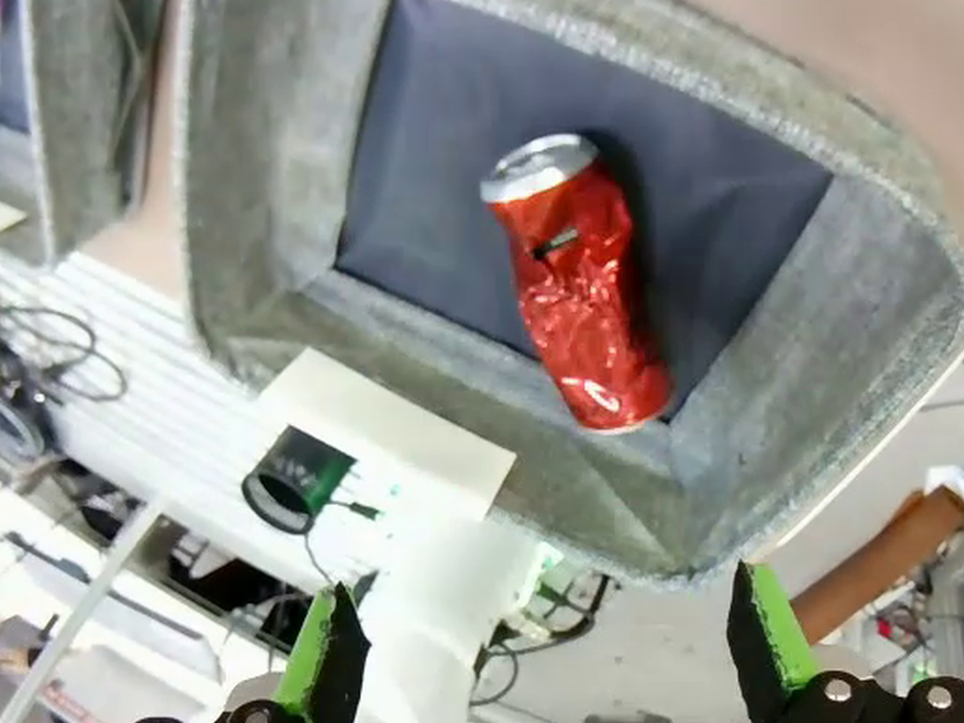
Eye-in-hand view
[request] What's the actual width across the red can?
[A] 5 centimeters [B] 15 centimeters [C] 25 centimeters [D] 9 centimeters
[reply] A
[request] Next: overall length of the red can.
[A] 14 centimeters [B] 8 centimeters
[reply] A
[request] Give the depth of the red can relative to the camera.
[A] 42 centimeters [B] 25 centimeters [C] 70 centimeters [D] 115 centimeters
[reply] B
